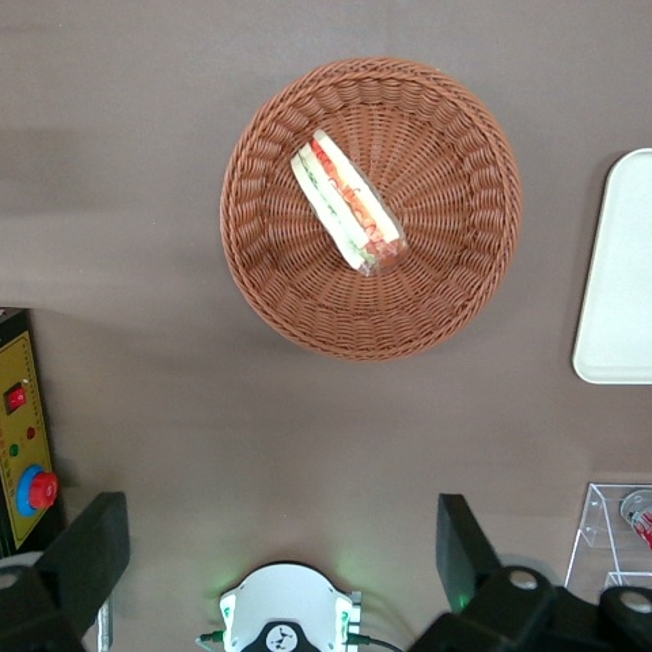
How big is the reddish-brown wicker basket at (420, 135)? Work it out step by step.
Actual size ≈ 28.9 cm
Opposite edges: (370, 59), (370, 359)
Size in pixels = 359 - 59 = 300 px
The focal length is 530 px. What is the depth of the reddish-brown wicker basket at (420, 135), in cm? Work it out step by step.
Distance = focal length * actual size / size in pixels = 530 * 28.9 / 300 = 51.1 cm
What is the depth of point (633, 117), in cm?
53.0
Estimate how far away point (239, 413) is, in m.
0.652
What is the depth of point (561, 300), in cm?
59.9
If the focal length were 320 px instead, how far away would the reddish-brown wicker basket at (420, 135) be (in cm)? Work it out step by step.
Distance = focal length * actual size / size in pixels = 320 * 28.9 / 300 = 30.8 cm
